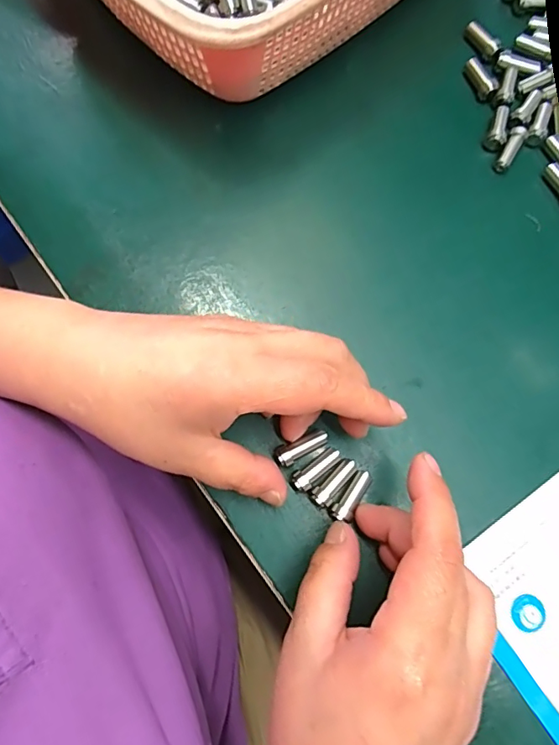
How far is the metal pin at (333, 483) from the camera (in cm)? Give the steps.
Edge pixels: (350, 459), (315, 504)
True size ≈ 2.8 cm
Size in the image = √((350 − 315)² + (504 − 459)²) = 57 px
Focal length ≈ 490 px
Depth = focal length × true size / size in the image = 490 × 2.8 / 57 = 24.1 cm
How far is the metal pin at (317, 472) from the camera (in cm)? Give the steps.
Edge pixels: (294, 490), (336, 449)
True size ≈ 2.9 cm
Size in the image = √((336 − 294)² + (490 − 449)²) = 59 px
Depth = focal length × true size / size in the image = 490 × 2.9 / 59 = 24.1 cm
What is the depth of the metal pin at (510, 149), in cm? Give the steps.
Edge pixels: (522, 126), (499, 172)
True size ≈ 3.1 cm
Size in the image = √((522 − 499)² + (172 − 126)²) = 51 px
Depth = focal length × true size / size in the image = 490 × 3.1 / 51 = 29.8 cm
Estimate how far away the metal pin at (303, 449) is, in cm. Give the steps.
Edge pixels: (274, 460), (327, 434)
True size ≈ 2.9 cm
Size in the image = √((327 − 274)² + (460 − 434)²) = 59 px
Depth = focal length × true size / size in the image = 490 × 2.9 / 59 = 24.1 cm
